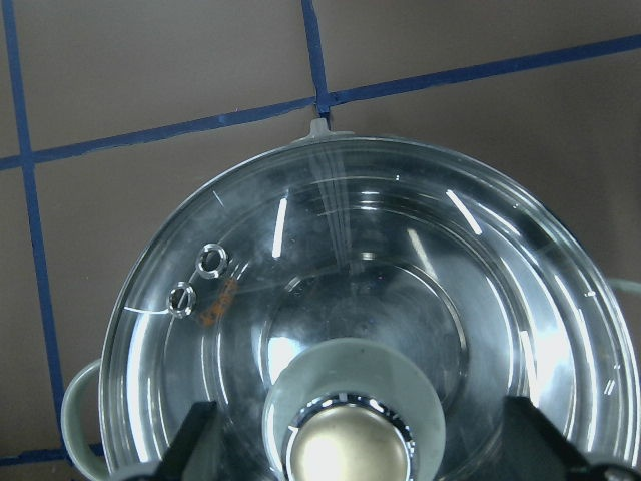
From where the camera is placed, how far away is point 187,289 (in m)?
0.23

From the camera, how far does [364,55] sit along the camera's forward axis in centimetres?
34.4

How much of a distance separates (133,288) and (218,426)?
0.10m

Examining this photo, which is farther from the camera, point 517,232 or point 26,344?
point 26,344

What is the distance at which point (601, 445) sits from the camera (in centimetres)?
20.0

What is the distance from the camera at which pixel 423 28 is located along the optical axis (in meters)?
0.34

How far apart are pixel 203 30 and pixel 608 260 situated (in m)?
0.34

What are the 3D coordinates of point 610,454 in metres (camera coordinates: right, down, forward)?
(0.122, 0.093, 0.198)

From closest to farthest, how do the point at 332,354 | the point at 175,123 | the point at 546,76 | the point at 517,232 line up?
the point at 332,354, the point at 517,232, the point at 546,76, the point at 175,123

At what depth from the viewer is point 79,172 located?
367 mm

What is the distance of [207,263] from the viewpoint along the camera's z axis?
232 millimetres

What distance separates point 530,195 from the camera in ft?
0.67

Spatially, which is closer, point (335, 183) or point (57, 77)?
point (335, 183)

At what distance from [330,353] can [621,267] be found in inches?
10.03

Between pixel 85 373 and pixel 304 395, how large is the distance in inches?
5.64

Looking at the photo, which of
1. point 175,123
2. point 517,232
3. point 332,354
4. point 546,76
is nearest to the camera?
point 332,354

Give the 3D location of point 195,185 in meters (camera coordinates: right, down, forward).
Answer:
(-0.100, -0.040, 0.356)

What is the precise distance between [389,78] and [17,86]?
0.982 ft

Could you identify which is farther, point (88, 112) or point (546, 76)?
point (88, 112)

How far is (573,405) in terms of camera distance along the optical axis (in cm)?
21.1

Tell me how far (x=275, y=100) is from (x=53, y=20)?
197 mm

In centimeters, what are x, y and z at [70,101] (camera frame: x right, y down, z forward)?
(-20.4, -10.8, 36.8)

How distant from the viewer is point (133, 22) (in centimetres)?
36.3

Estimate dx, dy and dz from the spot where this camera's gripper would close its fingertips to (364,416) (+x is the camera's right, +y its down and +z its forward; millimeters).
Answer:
(1, -3, -11)

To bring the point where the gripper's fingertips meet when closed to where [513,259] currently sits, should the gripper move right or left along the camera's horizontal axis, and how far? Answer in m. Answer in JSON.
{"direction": "right", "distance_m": 0.077}

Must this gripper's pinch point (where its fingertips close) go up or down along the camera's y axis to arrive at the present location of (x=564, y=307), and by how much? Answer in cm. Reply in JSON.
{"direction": "up", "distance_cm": 2.9}

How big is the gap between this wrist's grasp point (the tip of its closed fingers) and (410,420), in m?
0.02
